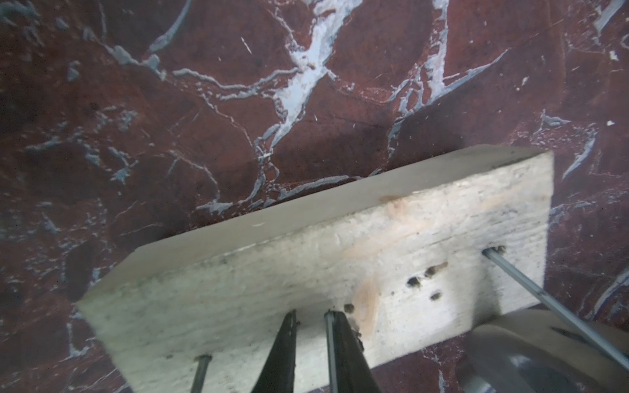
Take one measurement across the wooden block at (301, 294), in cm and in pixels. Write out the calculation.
Real size ≈ 19.5 cm
Edge pixels: (109, 354), (547, 219)
Apparent size = sqrt((547 - 109)^2 + (354 - 219)^2) = 458 px
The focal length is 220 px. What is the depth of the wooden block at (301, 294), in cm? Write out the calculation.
Distance = focal length * real size / apparent size = 220 * 19.5 / 458 = 9.4 cm
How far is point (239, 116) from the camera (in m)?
0.120
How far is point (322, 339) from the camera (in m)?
0.100
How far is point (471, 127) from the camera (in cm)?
13.8
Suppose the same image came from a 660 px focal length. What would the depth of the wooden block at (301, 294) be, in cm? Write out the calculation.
Distance = focal length * real size / apparent size = 660 * 19.5 / 458 = 28.1 cm
